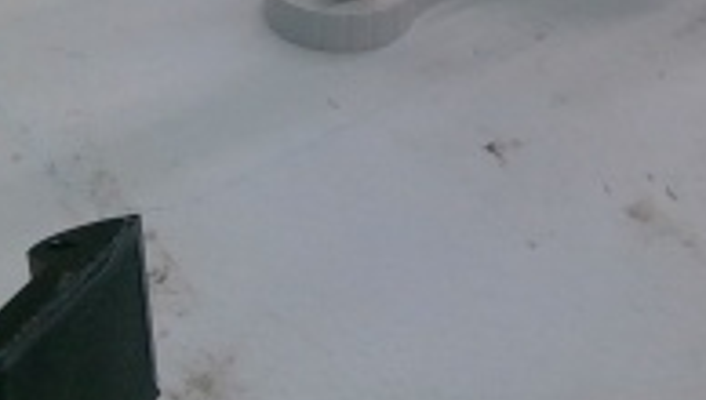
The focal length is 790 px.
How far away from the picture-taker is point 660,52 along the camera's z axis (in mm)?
316

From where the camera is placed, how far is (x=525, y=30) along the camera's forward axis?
0.32 meters

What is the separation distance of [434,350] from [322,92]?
0.12 meters

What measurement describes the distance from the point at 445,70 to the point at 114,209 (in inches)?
5.22

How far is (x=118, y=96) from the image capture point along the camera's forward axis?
0.28 metres

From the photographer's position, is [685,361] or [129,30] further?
[129,30]

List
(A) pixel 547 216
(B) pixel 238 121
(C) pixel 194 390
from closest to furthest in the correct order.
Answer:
(C) pixel 194 390 < (A) pixel 547 216 < (B) pixel 238 121

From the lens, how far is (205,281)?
218 mm

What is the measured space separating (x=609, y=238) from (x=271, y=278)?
0.336 ft

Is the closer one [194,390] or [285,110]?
[194,390]

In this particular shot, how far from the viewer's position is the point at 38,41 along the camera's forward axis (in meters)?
0.30

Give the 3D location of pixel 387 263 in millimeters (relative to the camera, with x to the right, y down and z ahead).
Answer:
(10, 18, 225)

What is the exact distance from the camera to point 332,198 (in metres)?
0.24

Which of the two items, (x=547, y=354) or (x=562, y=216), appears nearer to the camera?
(x=547, y=354)

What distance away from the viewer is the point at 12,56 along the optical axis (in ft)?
0.96

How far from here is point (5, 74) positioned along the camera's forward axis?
285mm

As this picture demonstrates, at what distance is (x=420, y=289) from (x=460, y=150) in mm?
64

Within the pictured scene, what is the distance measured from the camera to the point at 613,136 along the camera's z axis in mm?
274

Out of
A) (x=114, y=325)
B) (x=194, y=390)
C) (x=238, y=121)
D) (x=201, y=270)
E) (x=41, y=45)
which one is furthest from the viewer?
(x=41, y=45)

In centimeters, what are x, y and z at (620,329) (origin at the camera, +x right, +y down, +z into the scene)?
(7.3, 3.5, 21.2)

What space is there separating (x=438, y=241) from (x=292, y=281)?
0.04m

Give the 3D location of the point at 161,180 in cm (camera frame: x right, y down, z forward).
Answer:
(-5.9, -0.6, 24.8)

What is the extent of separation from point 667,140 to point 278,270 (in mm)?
146
